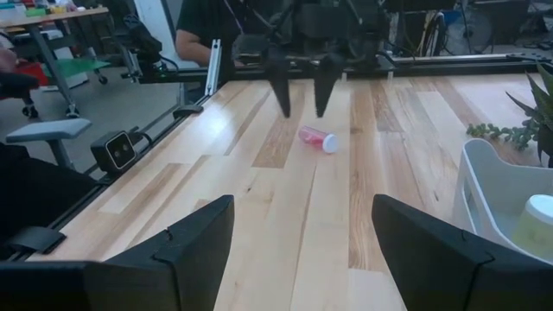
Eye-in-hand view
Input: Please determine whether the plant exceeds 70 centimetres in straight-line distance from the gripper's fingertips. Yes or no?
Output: no
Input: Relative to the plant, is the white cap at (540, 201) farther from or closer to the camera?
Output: closer
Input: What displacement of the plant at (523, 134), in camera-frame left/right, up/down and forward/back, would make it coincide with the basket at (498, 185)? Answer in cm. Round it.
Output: left 12 centimetres, down 6 centimetres, back 11 centimetres
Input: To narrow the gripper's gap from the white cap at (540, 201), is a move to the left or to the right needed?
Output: right
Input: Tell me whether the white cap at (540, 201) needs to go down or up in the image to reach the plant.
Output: up
